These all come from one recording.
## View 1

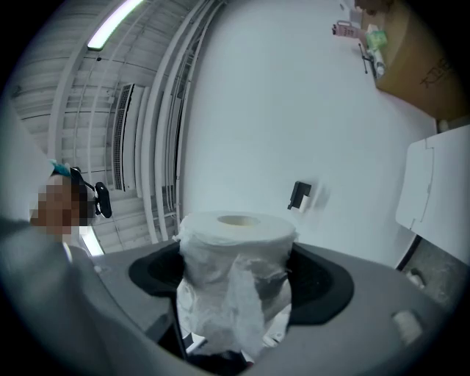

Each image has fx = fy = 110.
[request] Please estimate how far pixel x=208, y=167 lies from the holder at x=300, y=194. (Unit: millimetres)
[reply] 975
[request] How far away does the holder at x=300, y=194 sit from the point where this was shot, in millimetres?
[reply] 708
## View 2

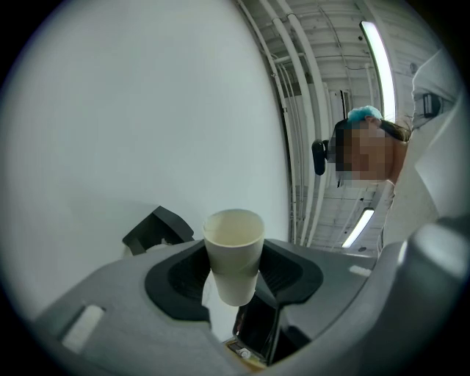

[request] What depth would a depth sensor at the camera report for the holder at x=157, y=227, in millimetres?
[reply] 188
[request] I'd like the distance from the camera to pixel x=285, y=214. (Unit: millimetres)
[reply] 1668
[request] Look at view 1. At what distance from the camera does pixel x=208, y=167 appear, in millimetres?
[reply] 1242
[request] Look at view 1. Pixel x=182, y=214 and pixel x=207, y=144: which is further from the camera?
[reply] pixel x=182, y=214
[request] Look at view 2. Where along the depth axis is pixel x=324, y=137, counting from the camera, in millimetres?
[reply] 1094
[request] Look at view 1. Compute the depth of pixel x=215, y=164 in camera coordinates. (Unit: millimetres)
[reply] 1176
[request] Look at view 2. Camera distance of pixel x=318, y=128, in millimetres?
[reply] 1112
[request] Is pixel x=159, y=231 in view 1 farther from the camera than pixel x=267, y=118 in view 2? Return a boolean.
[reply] true
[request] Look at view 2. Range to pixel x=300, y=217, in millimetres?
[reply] 2127
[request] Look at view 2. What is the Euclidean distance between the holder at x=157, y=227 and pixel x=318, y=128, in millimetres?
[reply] 1742
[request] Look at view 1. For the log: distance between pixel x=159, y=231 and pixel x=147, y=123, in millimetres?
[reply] 1774
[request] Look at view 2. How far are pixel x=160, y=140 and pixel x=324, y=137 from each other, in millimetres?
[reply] 1653
